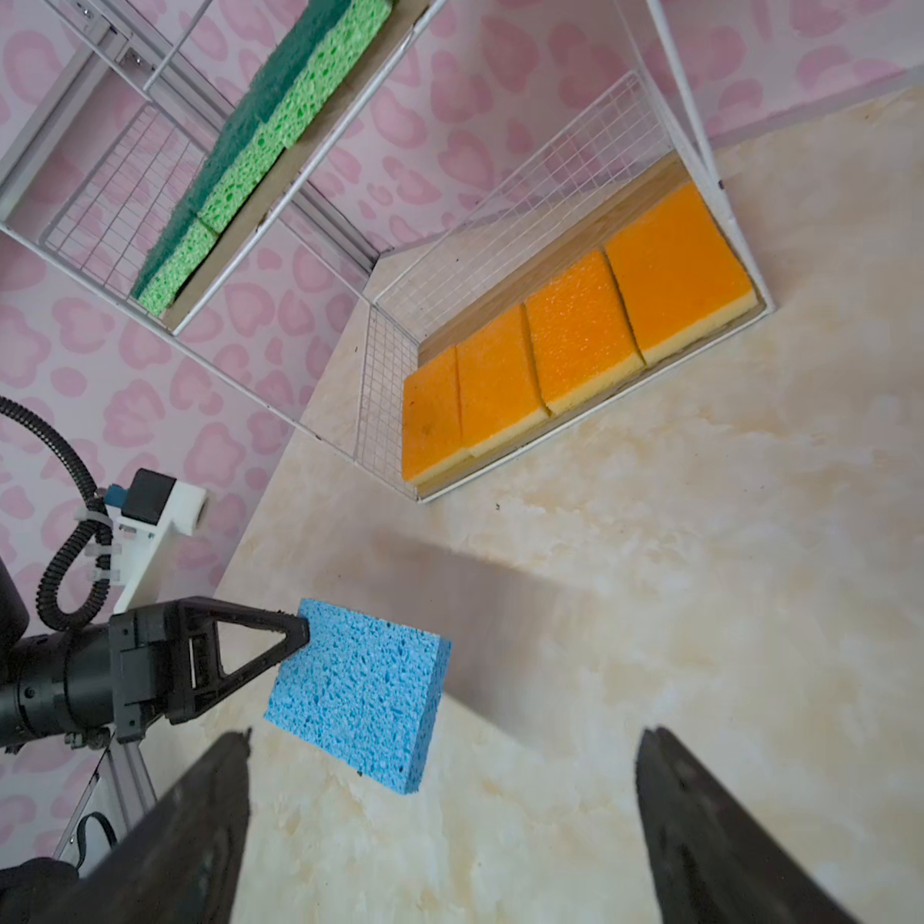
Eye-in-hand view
In a per-half count of items, which half's total, right or left, does the green sponge at pixel (313,59) not add to?
right
Rejecting the object shown lower in the frame, which of the blue sponge at pixel (359,687) or the green sponge at pixel (313,59) would be chosen?
the green sponge
If the photo were read like a map with north at the top, which of the green sponge at pixel (313,59) or the blue sponge at pixel (359,687) would be further south?
the blue sponge
